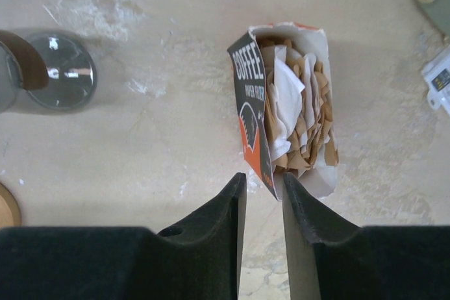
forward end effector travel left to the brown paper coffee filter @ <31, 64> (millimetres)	109
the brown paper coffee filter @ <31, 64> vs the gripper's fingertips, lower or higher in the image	higher
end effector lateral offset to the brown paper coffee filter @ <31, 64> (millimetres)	left 185
